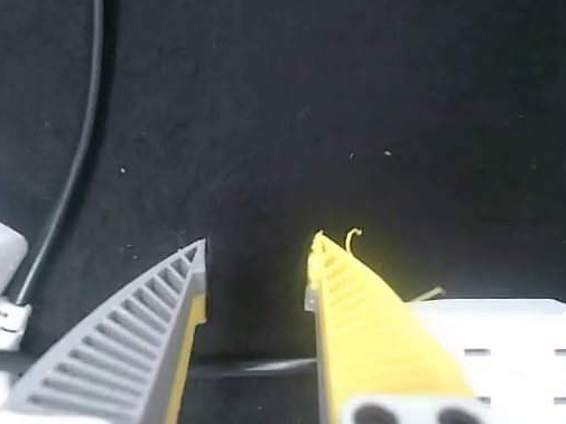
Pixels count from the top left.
* **farther from viewpoint pixel (316, 247) vs pixel (260, 312):** Pixel (260, 312).
* **measured depth of pixel (326, 213):** 14.2 cm.
* **the outlet at (511, 359) range from camera:** 12.5 cm.
* **pixel (223, 162) camera range:** 13.8 cm.
* **sensor-to-pixel (388, 33) distance:** 14.0 cm.
